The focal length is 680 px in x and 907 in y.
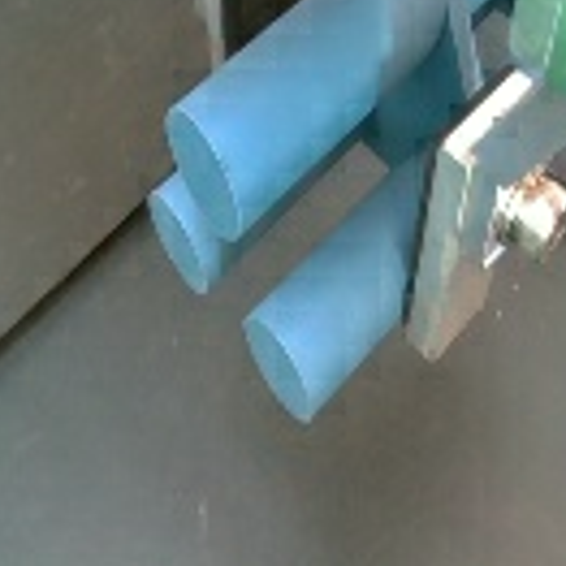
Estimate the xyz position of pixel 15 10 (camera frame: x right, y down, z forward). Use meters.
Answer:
(-0.096, -0.073, 0.250)

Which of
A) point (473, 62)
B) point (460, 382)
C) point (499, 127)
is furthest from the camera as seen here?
point (460, 382)

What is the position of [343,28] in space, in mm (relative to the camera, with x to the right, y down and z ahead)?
(11, -34, 124)

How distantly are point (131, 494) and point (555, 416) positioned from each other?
0.152 meters

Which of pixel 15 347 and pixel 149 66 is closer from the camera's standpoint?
pixel 15 347

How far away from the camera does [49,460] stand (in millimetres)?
233

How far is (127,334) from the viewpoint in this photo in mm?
258

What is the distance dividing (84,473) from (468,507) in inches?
5.19

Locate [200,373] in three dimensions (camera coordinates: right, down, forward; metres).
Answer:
(-0.030, 0.025, 0.250)

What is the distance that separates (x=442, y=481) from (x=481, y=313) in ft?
0.191

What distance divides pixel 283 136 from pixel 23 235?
16.5cm

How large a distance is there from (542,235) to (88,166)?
199 millimetres

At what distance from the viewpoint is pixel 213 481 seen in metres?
0.230

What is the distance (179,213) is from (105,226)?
0.136m

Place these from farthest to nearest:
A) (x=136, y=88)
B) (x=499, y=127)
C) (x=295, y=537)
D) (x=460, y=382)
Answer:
(x=136, y=88), (x=460, y=382), (x=295, y=537), (x=499, y=127)

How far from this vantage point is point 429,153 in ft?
0.391

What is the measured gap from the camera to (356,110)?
0.127 m

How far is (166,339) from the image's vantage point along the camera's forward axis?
0.842 feet

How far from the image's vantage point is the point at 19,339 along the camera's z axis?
0.841 ft

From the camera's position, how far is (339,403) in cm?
24.4

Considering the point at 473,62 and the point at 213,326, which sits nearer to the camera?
the point at 473,62

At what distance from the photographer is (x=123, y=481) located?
0.230 metres

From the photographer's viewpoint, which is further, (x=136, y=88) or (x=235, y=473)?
(x=136, y=88)
